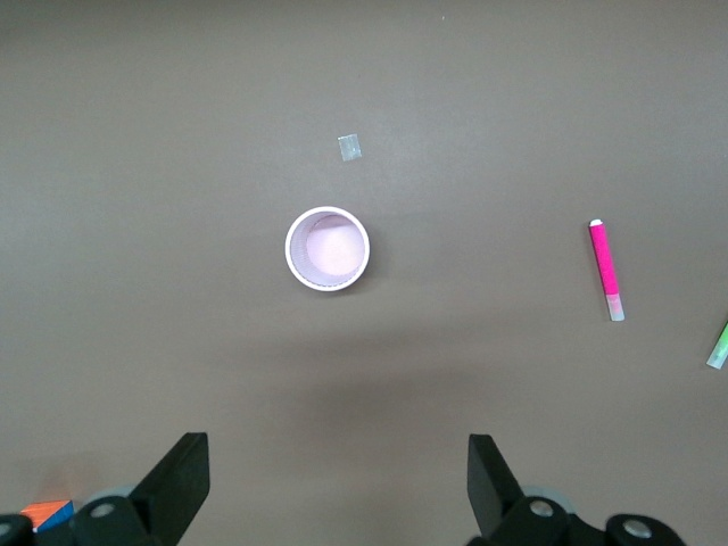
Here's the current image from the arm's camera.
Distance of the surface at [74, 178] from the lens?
562 millimeters
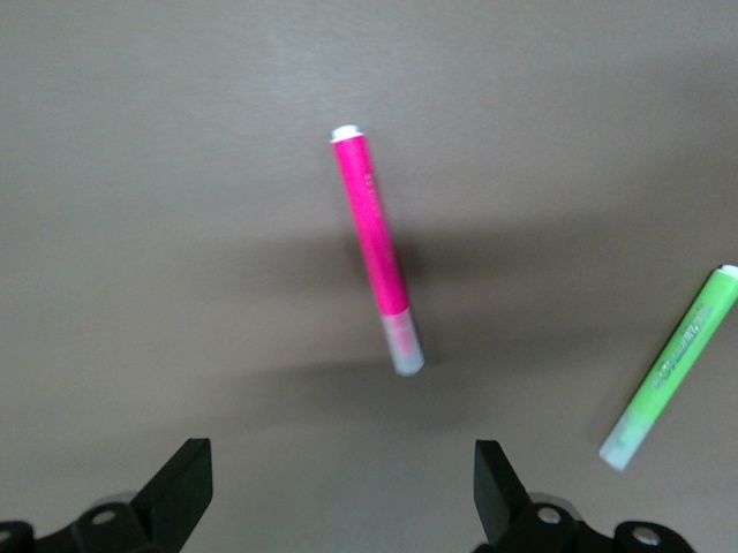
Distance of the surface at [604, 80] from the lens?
218 millimeters
